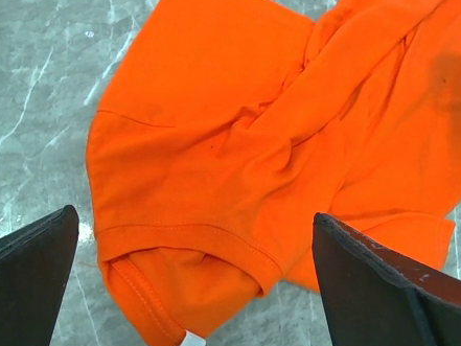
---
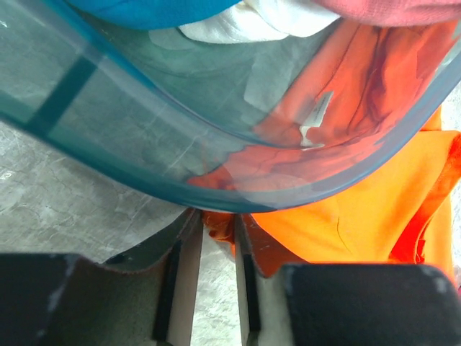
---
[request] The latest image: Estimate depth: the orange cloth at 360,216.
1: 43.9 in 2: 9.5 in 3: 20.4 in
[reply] 2
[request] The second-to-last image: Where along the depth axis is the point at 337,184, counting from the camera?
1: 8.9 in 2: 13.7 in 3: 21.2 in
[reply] 2
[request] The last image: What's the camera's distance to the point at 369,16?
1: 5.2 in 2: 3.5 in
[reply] 2
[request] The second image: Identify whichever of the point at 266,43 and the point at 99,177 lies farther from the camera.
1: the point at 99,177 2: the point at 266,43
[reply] 2
